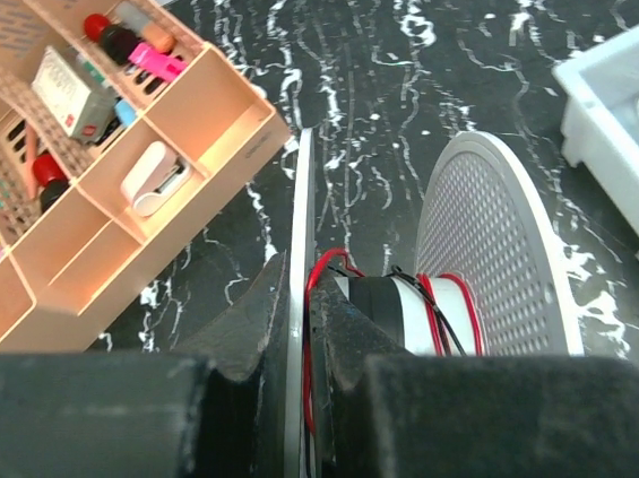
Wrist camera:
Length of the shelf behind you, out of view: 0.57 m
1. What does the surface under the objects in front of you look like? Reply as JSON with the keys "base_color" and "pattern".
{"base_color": "black", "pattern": "white marble-like veins"}
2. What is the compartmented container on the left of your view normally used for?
Storing and organizing small items
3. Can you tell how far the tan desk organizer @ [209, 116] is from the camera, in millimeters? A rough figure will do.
~457 millimetres
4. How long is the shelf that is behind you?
The shelf behind you is 0.57 m long.
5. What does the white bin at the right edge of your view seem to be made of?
It seems to be made of plastic.
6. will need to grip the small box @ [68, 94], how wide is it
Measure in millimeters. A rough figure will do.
~59 millimetres
